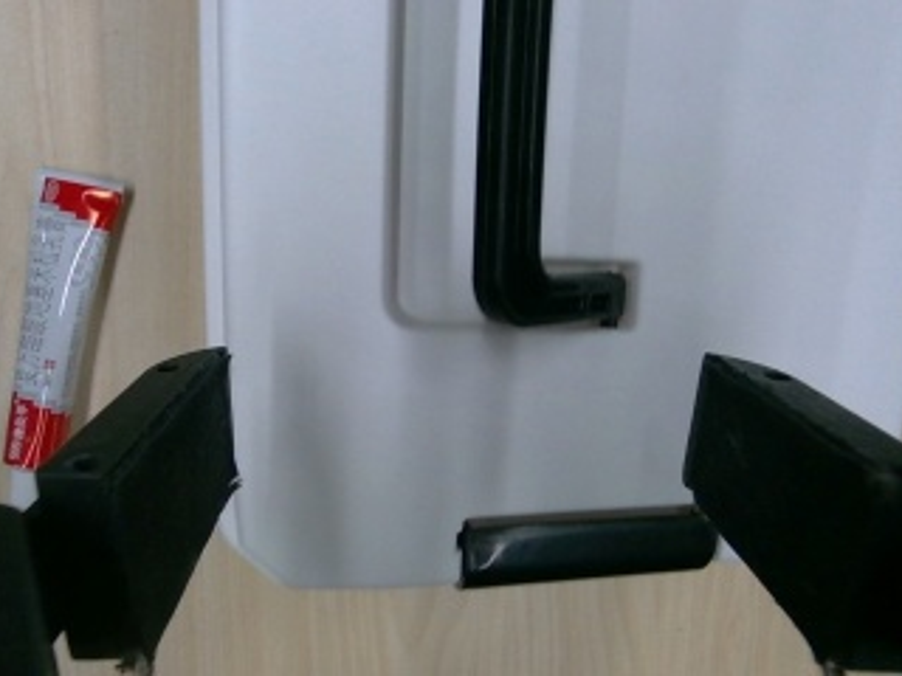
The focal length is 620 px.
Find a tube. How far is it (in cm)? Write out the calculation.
Pixel: (57, 325)
Edge pixels: (19, 469), (86, 175)
Size in pixels = sqrt((86 - 19)^2 + (469 - 175)^2) = 302 px
True size: about 11.9 cm
Distance from the camera = focal length * true size / size in pixels = 620 * 11.9 / 302 = 24.4 cm
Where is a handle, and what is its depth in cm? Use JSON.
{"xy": [517, 181], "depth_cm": 12.2}
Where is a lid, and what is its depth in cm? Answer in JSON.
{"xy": [649, 170], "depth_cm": 13.9}
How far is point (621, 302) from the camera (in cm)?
13.9
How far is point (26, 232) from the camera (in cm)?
24.6
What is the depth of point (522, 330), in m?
0.138
